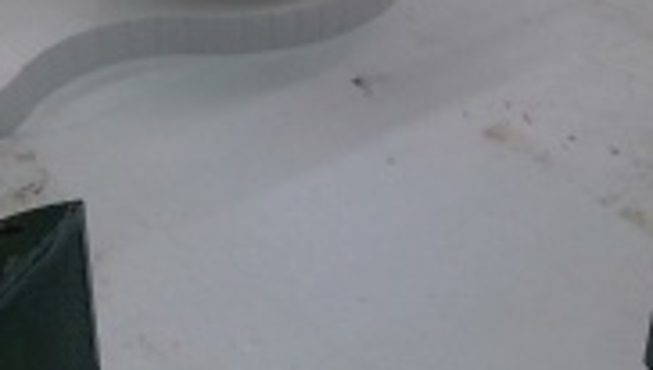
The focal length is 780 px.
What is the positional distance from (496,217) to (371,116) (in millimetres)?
60

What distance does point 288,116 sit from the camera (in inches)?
10.44

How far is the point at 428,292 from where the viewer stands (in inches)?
8.20

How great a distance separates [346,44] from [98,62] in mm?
92

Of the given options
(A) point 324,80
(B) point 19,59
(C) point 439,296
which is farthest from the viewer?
(A) point 324,80

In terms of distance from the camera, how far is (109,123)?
0.836 feet

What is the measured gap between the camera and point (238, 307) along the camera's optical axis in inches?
7.84

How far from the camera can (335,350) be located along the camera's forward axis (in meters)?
0.191

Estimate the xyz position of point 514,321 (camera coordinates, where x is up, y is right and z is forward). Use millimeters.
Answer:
(-36, 49, 202)

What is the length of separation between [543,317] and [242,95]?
5.07 inches

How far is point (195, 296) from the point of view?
20.1cm

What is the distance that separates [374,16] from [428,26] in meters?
0.022

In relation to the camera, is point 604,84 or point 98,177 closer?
point 98,177

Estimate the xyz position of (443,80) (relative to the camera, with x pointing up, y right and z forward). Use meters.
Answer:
(0.038, 0.042, 0.289)

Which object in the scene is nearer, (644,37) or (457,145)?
(457,145)

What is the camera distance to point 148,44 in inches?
11.23

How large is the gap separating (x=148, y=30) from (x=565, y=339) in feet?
0.585

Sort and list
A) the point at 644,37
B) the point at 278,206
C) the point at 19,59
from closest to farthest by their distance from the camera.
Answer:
the point at 278,206 → the point at 19,59 → the point at 644,37

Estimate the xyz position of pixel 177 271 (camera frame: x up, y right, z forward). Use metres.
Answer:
(-0.023, -0.040, 0.207)

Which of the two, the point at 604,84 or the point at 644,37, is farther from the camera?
the point at 644,37

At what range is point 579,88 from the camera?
29.2 centimetres

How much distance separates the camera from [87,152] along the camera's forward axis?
24.3 centimetres
